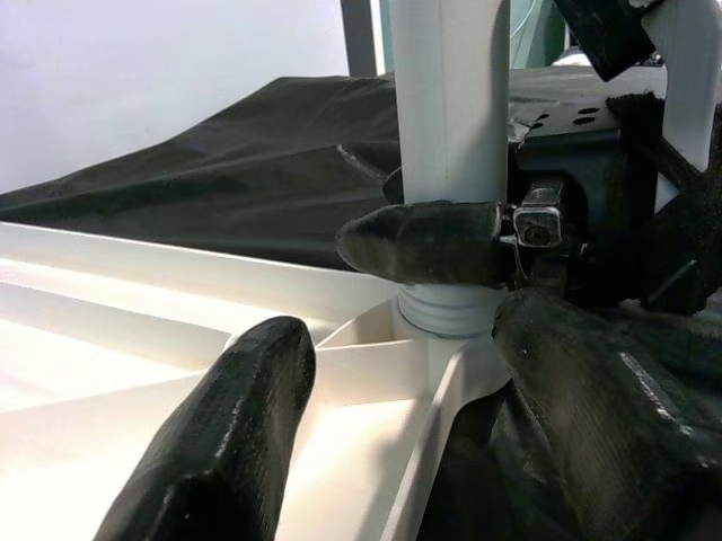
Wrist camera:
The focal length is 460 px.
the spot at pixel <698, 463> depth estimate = 0.053 m.
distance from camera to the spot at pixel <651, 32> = 0.108 m.
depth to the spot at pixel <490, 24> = 0.133 m.
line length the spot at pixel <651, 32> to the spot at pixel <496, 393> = 0.131 m.
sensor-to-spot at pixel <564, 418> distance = 0.075 m.
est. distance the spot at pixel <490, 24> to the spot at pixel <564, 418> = 0.113 m.
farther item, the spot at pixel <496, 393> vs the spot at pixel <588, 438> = The spot at pixel <496, 393>.
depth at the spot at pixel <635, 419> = 0.060 m.
